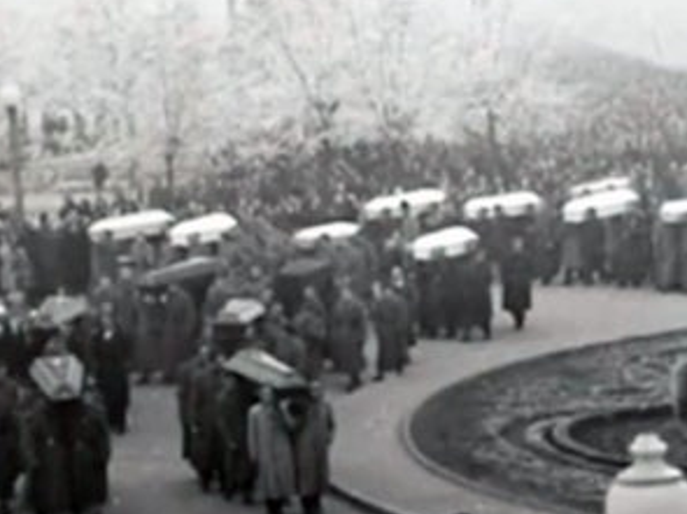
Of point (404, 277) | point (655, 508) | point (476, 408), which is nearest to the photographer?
point (655, 508)

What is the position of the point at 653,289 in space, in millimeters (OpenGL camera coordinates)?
(5085, -535, -37841)

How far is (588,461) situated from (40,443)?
18.5 feet

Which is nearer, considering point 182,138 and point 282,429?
point 282,429

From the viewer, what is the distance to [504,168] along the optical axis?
53811mm

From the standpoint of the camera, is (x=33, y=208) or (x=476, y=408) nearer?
(x=476, y=408)

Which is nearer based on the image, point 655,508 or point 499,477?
point 655,508

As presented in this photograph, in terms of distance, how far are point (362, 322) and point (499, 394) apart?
1973mm

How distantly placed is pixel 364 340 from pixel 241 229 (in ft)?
31.1

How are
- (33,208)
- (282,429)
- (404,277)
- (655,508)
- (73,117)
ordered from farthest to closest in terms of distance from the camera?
(73,117) > (33,208) > (404,277) > (282,429) > (655,508)

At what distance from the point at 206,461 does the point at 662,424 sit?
543 centimetres

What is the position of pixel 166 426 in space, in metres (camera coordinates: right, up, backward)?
(-2.09, -2.00, -27.16)

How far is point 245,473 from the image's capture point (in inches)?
872

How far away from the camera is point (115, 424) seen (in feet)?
87.7

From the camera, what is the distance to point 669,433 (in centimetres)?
2462

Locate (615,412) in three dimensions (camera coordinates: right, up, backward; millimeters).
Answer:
(3069, -1756, -25910)

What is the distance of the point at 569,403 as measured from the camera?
27259 mm

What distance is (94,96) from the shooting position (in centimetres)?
7169

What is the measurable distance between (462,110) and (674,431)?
44.5m

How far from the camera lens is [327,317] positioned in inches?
1158

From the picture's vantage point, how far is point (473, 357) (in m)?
31.2

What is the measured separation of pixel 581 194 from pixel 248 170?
611 inches

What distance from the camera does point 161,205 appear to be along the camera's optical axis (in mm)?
49648
